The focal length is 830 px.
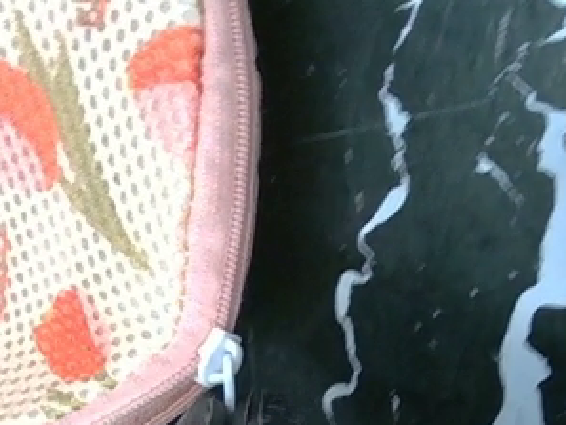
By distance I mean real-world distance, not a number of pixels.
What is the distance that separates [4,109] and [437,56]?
8.1 cm

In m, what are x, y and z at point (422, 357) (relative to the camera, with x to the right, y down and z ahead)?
(0.027, 0.029, 0.162)

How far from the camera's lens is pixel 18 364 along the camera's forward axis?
158mm

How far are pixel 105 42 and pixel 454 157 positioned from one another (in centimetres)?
6.6

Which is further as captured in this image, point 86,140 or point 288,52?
point 288,52

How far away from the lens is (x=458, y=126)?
0.513 ft

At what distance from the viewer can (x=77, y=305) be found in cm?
15.2

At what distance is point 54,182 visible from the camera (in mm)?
154

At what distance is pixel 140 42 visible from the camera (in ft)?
0.471

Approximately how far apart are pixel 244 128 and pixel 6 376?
0.069m

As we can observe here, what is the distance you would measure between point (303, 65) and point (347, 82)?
0.41 inches

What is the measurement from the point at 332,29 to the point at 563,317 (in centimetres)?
7.1

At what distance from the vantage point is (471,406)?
6.20 inches

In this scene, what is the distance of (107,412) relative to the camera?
5.58 inches

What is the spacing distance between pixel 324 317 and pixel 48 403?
0.058 meters

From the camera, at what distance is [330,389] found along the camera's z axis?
17.2 centimetres

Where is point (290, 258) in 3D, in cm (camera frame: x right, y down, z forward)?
(0.2, 1.0, 17.5)

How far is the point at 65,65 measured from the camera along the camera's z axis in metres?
0.151

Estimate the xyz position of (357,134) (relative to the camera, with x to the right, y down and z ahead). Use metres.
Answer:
(0.015, -0.015, 0.166)

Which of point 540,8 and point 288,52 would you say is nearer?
point 540,8
